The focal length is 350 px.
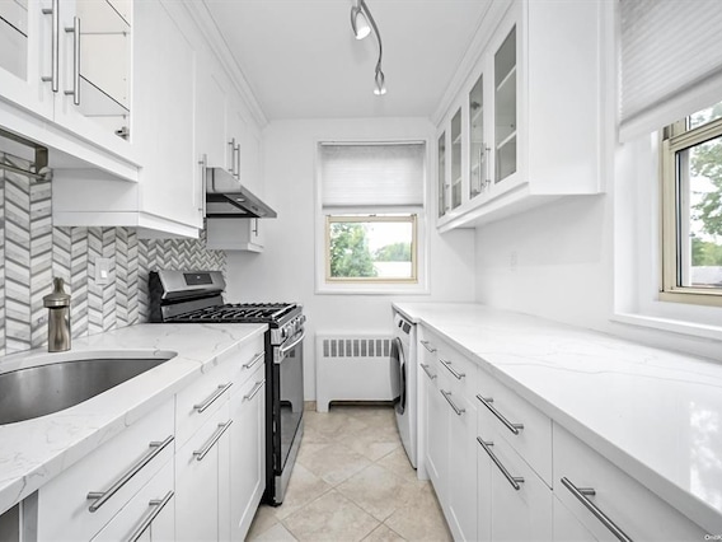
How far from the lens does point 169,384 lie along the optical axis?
81 centimetres

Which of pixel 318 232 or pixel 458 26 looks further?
pixel 318 232

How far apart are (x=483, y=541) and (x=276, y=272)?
2459 mm

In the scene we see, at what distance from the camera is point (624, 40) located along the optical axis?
141 cm

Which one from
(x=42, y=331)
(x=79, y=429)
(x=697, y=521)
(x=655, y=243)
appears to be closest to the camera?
(x=697, y=521)

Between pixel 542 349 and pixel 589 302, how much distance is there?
2.06ft

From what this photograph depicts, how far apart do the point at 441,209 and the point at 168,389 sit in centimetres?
259

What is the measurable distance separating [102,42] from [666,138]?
1968 millimetres

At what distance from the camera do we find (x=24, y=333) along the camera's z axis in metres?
1.11

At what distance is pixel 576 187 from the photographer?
1530mm

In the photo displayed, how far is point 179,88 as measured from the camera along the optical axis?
1513 millimetres

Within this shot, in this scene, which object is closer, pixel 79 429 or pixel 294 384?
pixel 79 429

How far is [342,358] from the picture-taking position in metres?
3.02

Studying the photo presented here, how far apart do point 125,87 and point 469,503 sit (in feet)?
6.06

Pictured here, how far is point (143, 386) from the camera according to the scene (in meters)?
0.79

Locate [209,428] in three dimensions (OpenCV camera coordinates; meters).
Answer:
(-0.48, 0.50, 1.10)

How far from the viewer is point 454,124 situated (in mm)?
2625

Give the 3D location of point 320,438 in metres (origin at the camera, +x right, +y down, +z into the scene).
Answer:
(-0.29, 1.18, 2.49)

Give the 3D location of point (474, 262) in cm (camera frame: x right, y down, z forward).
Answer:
(101, -7, 321)

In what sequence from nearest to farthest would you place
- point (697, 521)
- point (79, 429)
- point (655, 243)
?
point (697, 521), point (79, 429), point (655, 243)

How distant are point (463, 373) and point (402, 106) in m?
2.38

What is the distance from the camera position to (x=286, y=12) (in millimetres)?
1830

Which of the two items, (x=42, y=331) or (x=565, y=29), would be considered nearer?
(x=42, y=331)
